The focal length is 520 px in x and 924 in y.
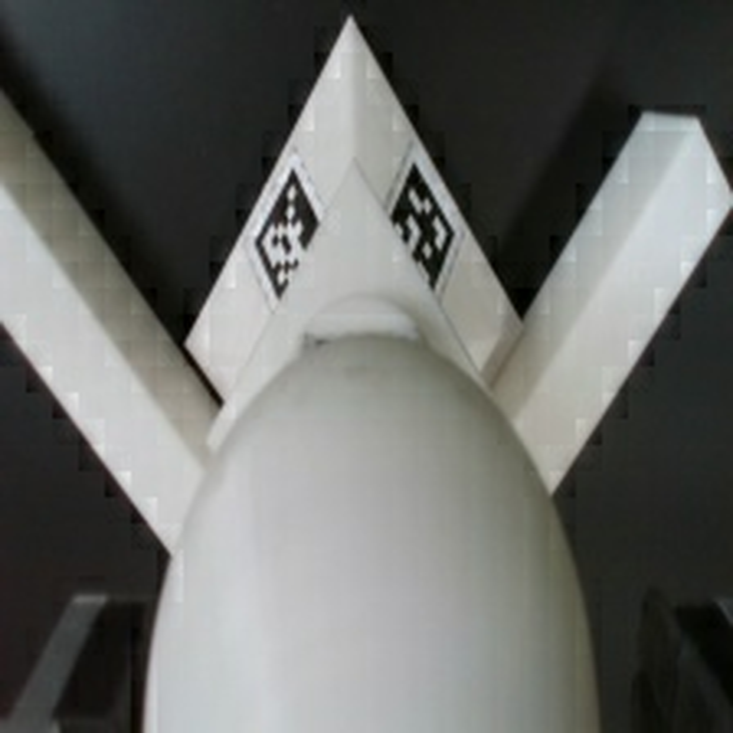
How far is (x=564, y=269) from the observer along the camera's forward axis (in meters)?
0.184

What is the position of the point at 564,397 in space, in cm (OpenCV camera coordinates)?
(6.2, 0.7, 16.7)

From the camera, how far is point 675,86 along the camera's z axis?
18.3 centimetres

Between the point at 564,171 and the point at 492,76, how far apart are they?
0.033m

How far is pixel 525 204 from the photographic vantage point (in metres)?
0.188

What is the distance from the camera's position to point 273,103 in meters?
0.179

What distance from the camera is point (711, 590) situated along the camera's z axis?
0.217 meters

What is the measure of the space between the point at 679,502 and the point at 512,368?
85 millimetres

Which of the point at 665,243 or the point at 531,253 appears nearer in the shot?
the point at 665,243

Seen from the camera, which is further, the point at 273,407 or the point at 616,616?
the point at 616,616

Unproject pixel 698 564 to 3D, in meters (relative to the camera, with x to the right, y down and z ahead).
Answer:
(0.135, 0.047, 0.215)

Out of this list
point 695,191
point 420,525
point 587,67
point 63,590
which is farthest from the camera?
point 63,590

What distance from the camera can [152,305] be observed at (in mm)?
189

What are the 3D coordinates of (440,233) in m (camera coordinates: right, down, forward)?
(0.023, -0.024, 0.175)

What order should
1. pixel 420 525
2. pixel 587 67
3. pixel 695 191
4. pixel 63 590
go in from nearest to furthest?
pixel 420 525
pixel 695 191
pixel 587 67
pixel 63 590

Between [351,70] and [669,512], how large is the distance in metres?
0.160

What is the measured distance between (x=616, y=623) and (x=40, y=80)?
247 mm

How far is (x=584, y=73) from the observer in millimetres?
181

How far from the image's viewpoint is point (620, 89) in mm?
183

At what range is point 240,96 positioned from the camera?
17.8 cm

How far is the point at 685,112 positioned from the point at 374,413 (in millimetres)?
169

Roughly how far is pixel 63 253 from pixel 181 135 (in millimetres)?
43
